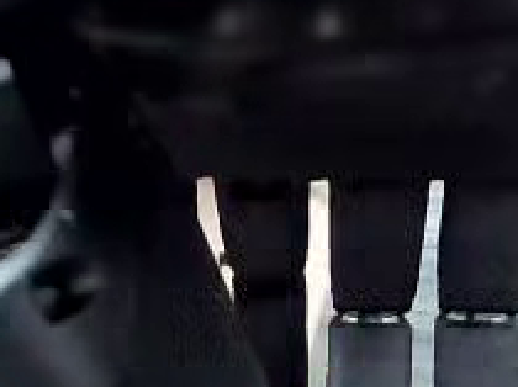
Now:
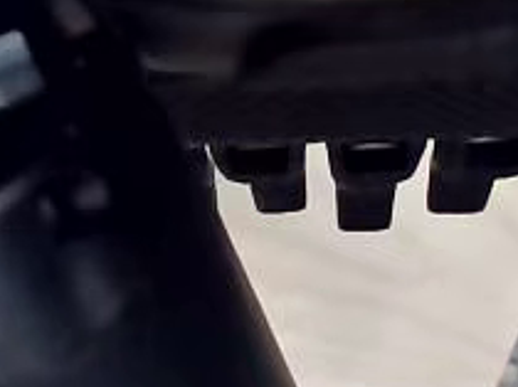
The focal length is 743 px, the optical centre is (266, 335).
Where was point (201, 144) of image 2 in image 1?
on the gripper
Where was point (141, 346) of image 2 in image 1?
on the gripper
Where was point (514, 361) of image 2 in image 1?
out of view
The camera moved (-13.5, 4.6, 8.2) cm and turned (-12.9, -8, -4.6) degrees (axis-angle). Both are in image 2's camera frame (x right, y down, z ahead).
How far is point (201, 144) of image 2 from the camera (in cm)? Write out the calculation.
Same point in image 1: it moves with the camera, so can't triangulate
Depth ≈ 7.7 cm
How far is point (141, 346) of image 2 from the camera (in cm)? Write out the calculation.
Same point in image 1: it moves with the camera, so can't triangulate
Depth ≈ 5.4 cm
